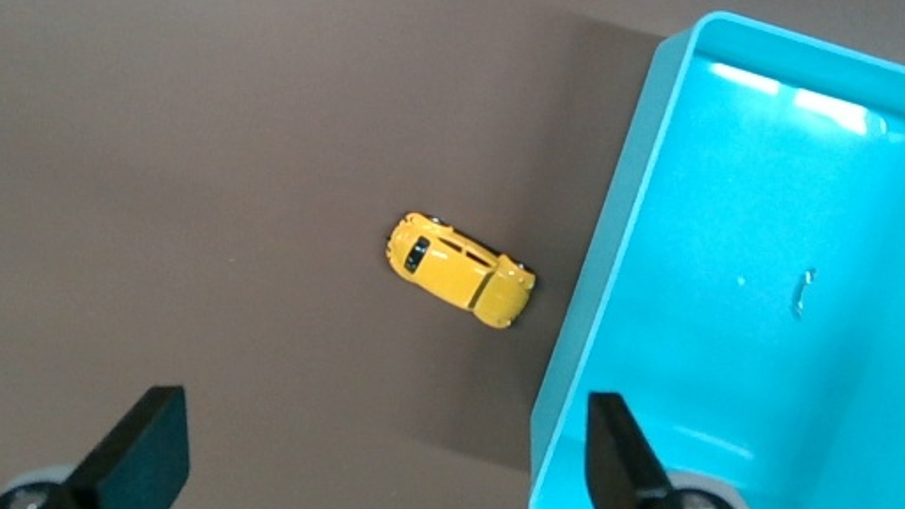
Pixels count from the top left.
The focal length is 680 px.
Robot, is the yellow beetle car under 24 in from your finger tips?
yep

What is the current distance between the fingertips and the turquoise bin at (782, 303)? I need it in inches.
16.4

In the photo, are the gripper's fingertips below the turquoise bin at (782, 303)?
yep

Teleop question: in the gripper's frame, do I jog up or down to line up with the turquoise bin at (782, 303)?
down

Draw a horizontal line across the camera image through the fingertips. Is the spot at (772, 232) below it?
nope

